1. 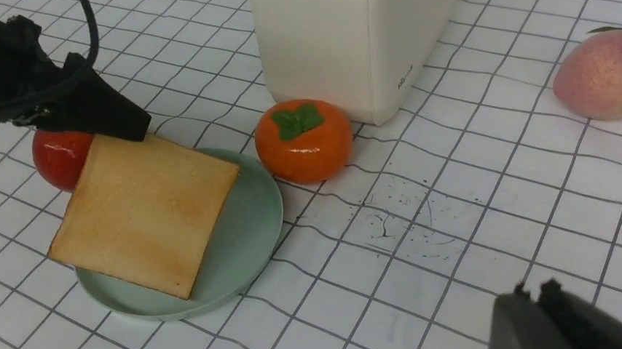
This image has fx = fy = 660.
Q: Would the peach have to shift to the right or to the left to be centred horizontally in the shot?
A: Left.
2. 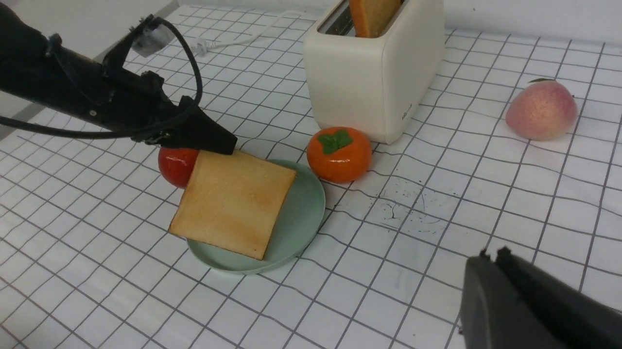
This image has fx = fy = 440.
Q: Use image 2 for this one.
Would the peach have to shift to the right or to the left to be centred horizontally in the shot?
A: Left.
